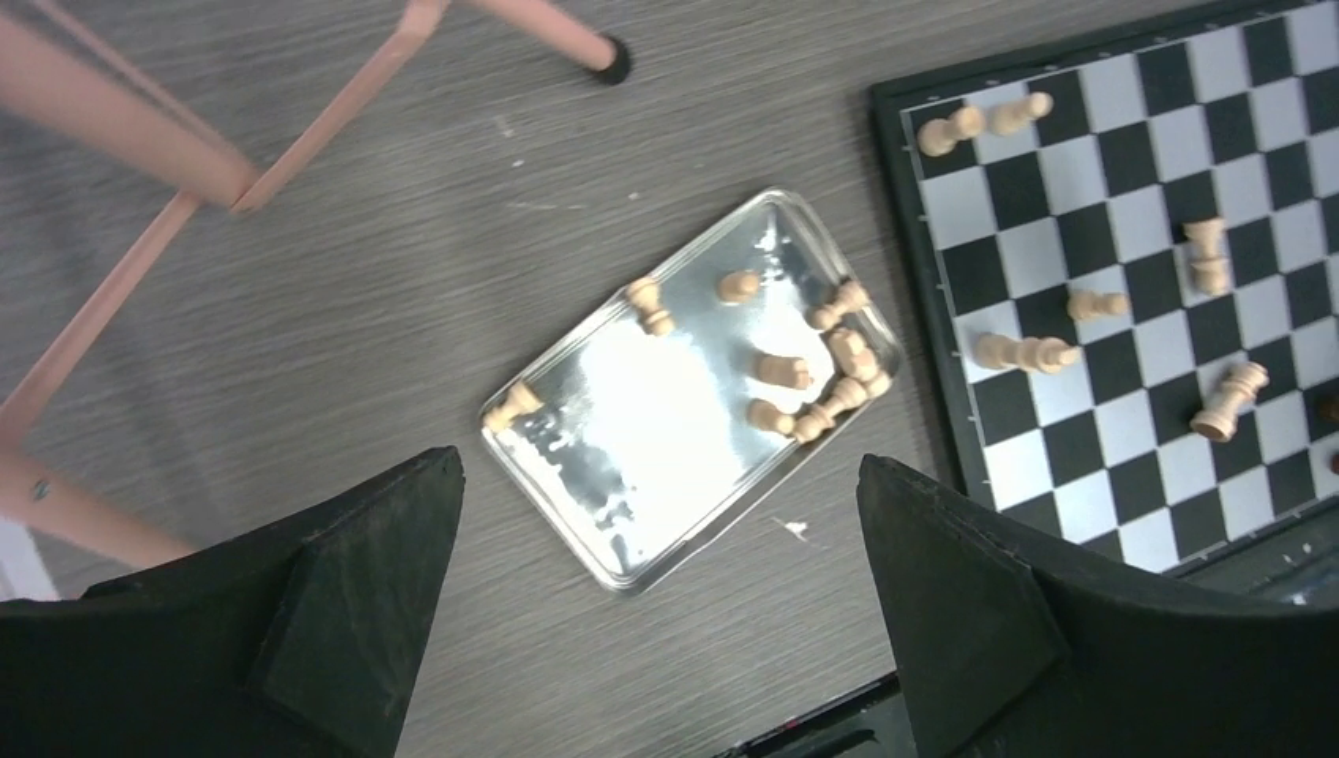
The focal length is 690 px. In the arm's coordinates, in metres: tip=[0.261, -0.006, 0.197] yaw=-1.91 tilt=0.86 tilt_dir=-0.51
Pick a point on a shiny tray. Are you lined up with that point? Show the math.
Shiny tray: at (638, 458)
Where the gripper would land if lowered vertically: (586, 409)
Offset right in the image ≈ 0.026 m
Offset up in the image ≈ -0.025 m
Image right, in the arm's axes = (cos(yaw), sin(yaw)) = (cos(-1.91), sin(-1.91)) = (-0.333, -0.943)
Image up, in the arm's axes = (-sin(yaw), cos(yaw)) = (0.943, -0.333)
Move = offset right × image right + offset up × image up = 0.026 × (-0.333, -0.943) + (-0.025) × (0.943, -0.333) = (-0.032, -0.016) m
Target = tip + move = (0.261, -0.006) + (-0.032, -0.016) = (0.229, -0.022) m
Length of the move = √((-0.032)² + (-0.016)²) = 0.036 m
Lined up (within 0.02 m)? 0.036 ≥ 0.02, so no
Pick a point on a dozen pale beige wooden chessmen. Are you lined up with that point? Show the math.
Dozen pale beige wooden chessmen: at (523, 403)
Where the gripper would land if lowered vertically: (586, 409)
Offset right in the image ≈ -0.029 m
Offset up in the image ≈ 0.005 m
Image right, in the arm's axes = (cos(yaw), sin(yaw)) = (cos(-1.91), sin(-1.91)) = (-0.333, -0.943)
Image up, in the arm's axes = (-sin(yaw), cos(yaw)) = (0.943, -0.333)
Move = offset right × image right + offset up × image up = -0.029 × (-0.333, -0.943) + 0.005 × (0.943, -0.333) = (0.014, 0.026) m
Target = tip + move = (0.261, -0.006) + (0.014, 0.026) = (0.275, 0.020) m
Length of the move = √(0.014² + 0.026²) = 0.030 m
Lined up (within 0.02 m)? 0.030 ≥ 0.02, so no
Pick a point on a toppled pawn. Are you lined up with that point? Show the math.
Toppled pawn: at (1039, 354)
Where the gripper would land if lowered vertically: (586, 409)
Offset right in the image ≈ 0.203 m
Offset up in the image ≈ 0.026 m
Image right, in the arm's axes = (cos(yaw), sin(yaw)) = (cos(-1.91), sin(-1.91)) = (-0.333, -0.943)
Image up, in the arm's axes = (-sin(yaw), cos(yaw)) = (0.943, -0.333)
Move = offset right × image right + offset up × image up = 0.203 × (-0.333, -0.943) + 0.026 × (0.943, -0.333) = (-0.043, -0.200) m
Target = tip + move = (0.261, -0.006) + (-0.043, -0.200) = (0.218, -0.206) m
Length of the move = √((-0.043)² + (-0.200)²) = 0.205 m
Lined up (within 0.02 m)? 0.205 ≥ 0.02, so no
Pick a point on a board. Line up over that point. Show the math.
Board: at (1188, 133)
Where the gripper would land if lowered vertically: (586, 409)
Offset right in the image ≈ 0.331 m
Offset up in the image ≈ 0.150 m
Image right, in the arm's axes = (cos(yaw), sin(yaw)) = (cos(-1.91), sin(-1.91)) = (-0.333, -0.943)
Image up, in the arm's axes = (-sin(yaw), cos(yaw)) = (0.943, -0.333)
Move = offset right × image right + offset up × image up = 0.331 × (-0.333, -0.943) + 0.150 × (0.943, -0.333) = (0.031, -0.362) m
Target = tip + move = (0.261, -0.006) + (0.031, -0.362) = (0.292, -0.368) m
Length of the move = √(0.031² + (-0.362)²) = 0.363 m
Lined up already (within 0.02 m)? 0.363 ≥ 0.02, so no
